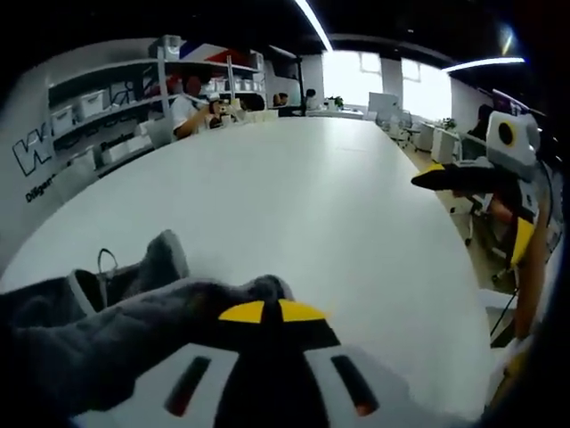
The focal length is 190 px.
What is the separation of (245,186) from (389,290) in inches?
11.14

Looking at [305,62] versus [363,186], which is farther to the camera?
[305,62]

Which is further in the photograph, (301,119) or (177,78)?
(177,78)

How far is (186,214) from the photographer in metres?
0.272

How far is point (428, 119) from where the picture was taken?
13.269 feet

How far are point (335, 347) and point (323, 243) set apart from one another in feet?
0.474

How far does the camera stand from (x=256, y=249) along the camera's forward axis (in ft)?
0.663

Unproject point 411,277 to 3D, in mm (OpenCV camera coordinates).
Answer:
(130, 62, 147)

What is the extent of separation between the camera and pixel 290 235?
21.7cm

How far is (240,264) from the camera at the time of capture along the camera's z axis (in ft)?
0.607

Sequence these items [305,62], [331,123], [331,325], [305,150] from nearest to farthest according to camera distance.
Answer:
1. [331,325]
2. [305,150]
3. [331,123]
4. [305,62]

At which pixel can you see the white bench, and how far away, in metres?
[294, 204], 0.274 metres

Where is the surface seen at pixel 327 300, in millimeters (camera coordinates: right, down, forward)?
(39, 71, 143)

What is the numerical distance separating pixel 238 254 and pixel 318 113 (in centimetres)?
329.1

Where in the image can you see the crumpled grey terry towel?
(116, 331)

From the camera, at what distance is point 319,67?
164.32 inches

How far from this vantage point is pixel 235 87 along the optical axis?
284.3 cm

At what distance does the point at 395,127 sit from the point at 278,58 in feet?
15.091

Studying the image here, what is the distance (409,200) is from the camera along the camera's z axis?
0.266m
